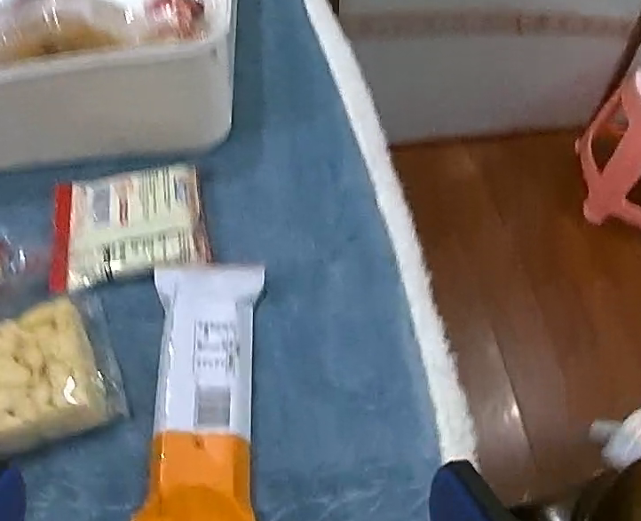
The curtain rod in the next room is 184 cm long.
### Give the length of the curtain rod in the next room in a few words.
184 cm

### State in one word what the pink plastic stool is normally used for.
Sitting

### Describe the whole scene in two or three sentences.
Several packaged items and a white container rest on a blue cloth with a fluffy white edge. Beyond the cloth is a brown wood-look floor, with part of a pink plastic stool at the right.

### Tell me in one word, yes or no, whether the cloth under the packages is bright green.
No

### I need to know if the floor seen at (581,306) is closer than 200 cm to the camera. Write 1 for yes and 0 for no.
1

